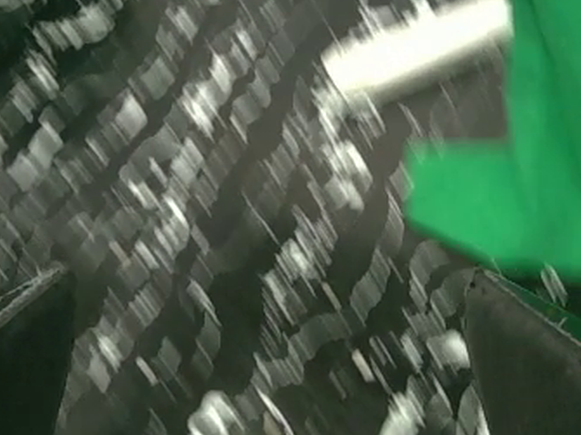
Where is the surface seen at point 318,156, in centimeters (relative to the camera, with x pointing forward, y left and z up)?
(47.6, -1.9, 4.3)

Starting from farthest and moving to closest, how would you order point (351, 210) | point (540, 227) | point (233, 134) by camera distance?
point (233, 134) > point (351, 210) > point (540, 227)

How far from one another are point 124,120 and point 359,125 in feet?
0.612

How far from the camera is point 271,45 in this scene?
1.753 ft

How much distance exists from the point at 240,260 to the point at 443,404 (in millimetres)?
155

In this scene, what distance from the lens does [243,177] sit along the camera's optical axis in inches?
18.90

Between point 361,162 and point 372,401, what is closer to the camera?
point 372,401

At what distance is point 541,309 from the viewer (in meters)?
0.117

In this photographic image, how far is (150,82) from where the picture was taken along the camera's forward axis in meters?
0.542

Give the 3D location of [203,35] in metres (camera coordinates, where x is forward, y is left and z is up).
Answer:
(0.555, 0.072, 0.150)

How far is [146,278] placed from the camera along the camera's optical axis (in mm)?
457

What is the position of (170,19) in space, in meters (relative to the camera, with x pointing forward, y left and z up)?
(0.572, 0.102, 0.169)

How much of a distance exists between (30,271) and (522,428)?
427mm

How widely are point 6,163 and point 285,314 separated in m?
0.268

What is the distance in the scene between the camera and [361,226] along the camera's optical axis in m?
0.444

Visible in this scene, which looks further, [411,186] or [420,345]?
[411,186]

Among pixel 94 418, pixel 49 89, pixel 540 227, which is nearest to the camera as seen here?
pixel 540 227

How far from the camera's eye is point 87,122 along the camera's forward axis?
537mm

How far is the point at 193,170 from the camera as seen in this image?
49.2 cm

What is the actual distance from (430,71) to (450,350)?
8.13 inches

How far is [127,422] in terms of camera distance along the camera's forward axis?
413 mm

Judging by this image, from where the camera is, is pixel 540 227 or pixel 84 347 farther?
pixel 84 347

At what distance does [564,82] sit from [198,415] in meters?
0.271
